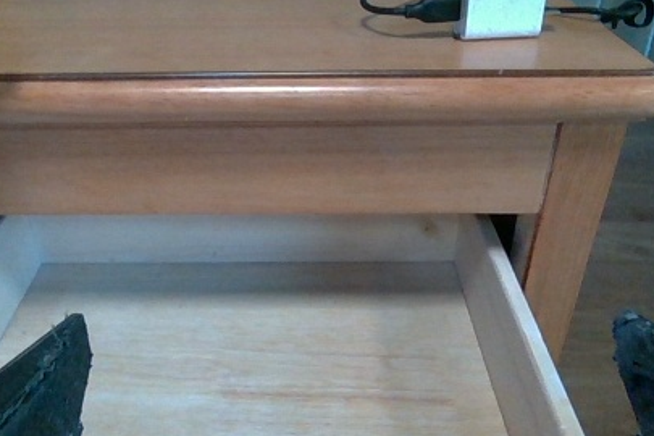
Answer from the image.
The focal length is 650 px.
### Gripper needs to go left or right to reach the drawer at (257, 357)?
left

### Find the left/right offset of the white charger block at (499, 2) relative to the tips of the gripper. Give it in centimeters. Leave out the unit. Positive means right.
10.8

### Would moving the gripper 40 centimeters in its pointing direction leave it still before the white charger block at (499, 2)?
No

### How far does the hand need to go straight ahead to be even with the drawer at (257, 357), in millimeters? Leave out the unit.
240

